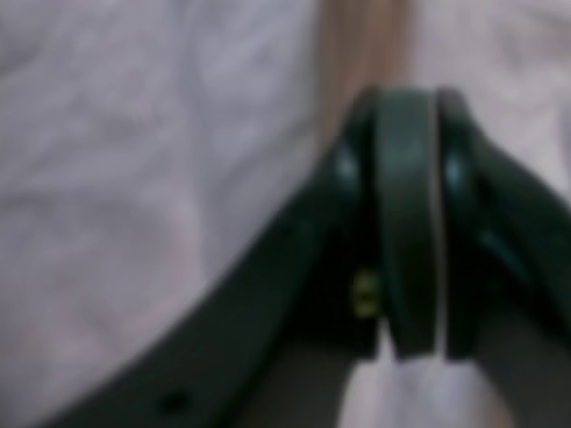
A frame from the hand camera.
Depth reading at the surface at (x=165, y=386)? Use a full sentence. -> The scene depth at the surface at (x=165, y=386) is 64 mm.
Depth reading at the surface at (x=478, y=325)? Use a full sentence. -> The scene depth at the surface at (x=478, y=325) is 95 mm.
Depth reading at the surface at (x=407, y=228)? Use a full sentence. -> The scene depth at the surface at (x=407, y=228) is 88 mm.
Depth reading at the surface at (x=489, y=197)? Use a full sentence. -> The scene depth at the surface at (x=489, y=197) is 86 mm.
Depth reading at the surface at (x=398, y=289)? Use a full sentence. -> The scene depth at the surface at (x=398, y=289) is 91 mm.
